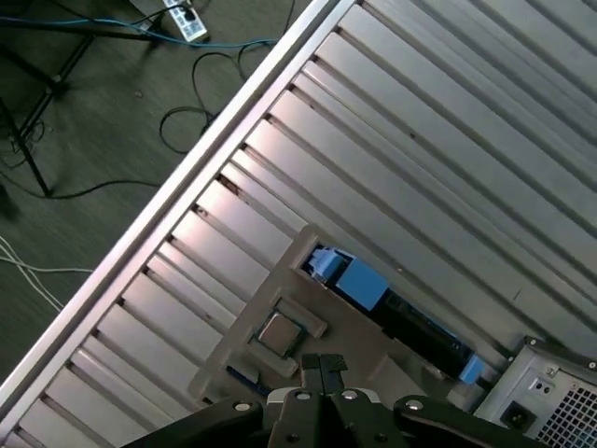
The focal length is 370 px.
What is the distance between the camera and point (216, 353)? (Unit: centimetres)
It's about 36.4 centimetres away.
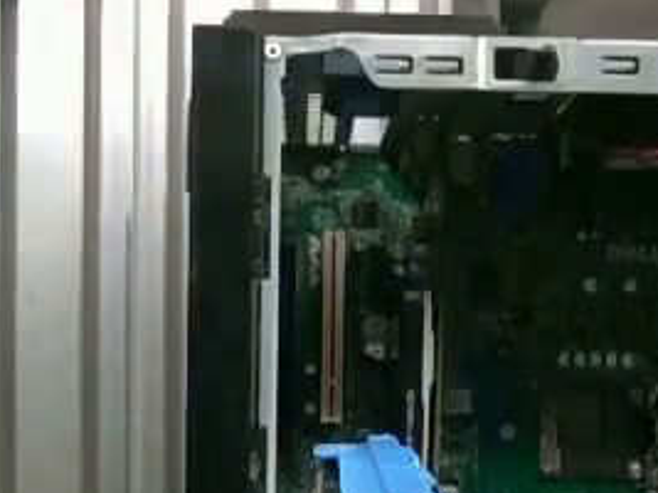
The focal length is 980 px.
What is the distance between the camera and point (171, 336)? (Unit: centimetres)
It's about 46.5 centimetres away.
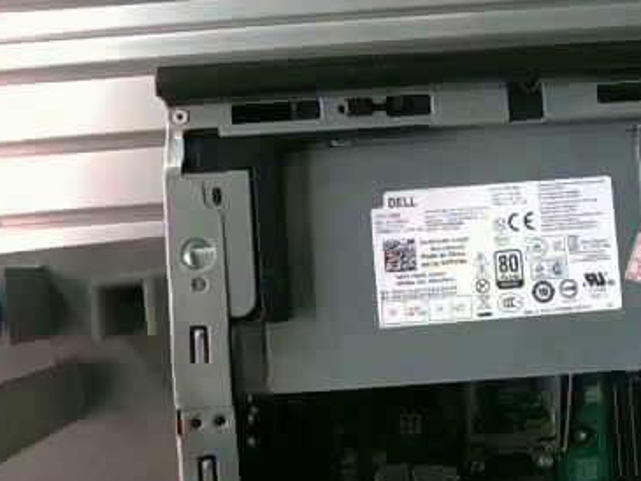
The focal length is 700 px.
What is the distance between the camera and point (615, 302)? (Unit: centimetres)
It's about 21.5 centimetres away.
